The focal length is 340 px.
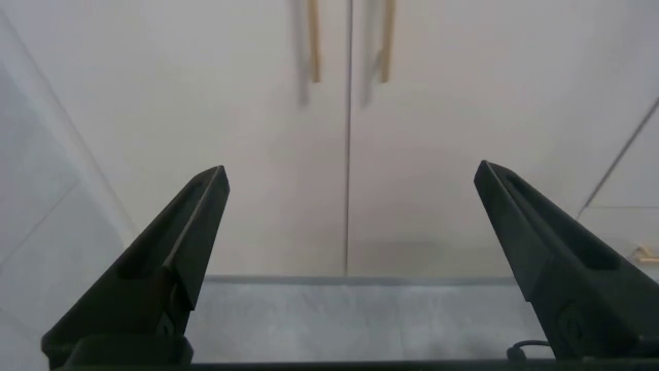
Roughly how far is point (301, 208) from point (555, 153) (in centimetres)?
41.4

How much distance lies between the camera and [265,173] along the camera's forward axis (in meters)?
0.541

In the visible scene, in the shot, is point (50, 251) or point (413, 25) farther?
point (50, 251)

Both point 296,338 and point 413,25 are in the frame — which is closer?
point 413,25

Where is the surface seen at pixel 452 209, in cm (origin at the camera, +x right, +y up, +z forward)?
(22.2, -3.4, 59.3)

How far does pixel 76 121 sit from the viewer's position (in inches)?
18.82

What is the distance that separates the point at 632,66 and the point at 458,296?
598mm

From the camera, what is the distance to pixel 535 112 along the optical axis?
45.6 cm

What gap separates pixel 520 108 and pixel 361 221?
310 millimetres

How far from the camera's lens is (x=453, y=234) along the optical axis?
641mm

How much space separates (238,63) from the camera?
0.416m

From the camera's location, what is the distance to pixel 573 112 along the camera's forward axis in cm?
45.5

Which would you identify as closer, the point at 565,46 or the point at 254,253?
the point at 565,46

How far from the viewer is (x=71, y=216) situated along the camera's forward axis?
0.544 meters

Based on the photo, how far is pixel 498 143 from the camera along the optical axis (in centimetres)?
49.3

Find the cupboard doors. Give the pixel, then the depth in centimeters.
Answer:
(464, 155), 50.8 centimeters

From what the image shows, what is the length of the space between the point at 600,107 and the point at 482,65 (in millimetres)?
188

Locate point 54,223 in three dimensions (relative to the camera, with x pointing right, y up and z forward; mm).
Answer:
(-422, -50, 511)
